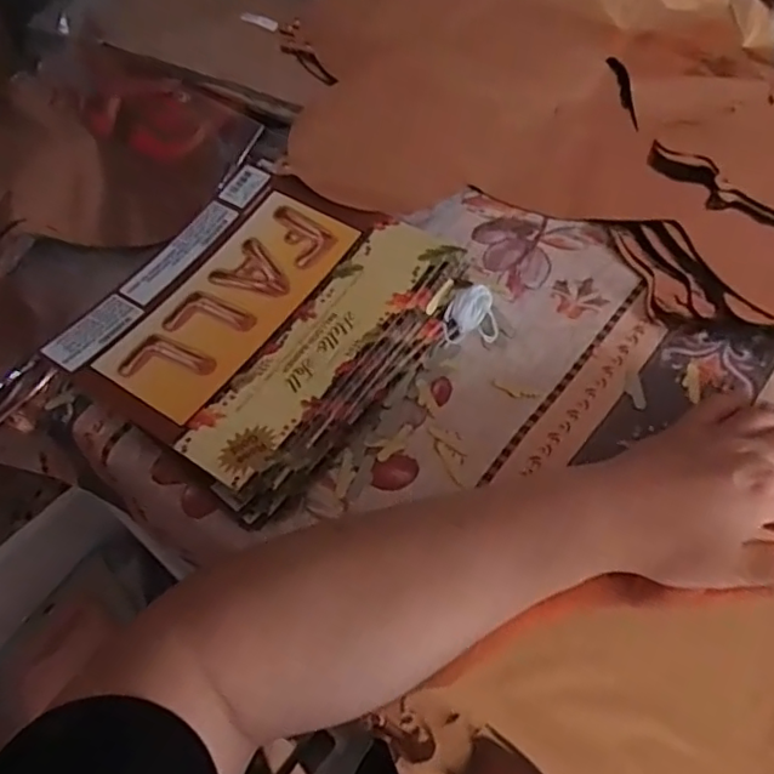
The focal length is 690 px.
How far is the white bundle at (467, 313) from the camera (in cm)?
43.5
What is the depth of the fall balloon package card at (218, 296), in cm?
43.6
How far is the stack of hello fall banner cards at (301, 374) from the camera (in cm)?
41.1
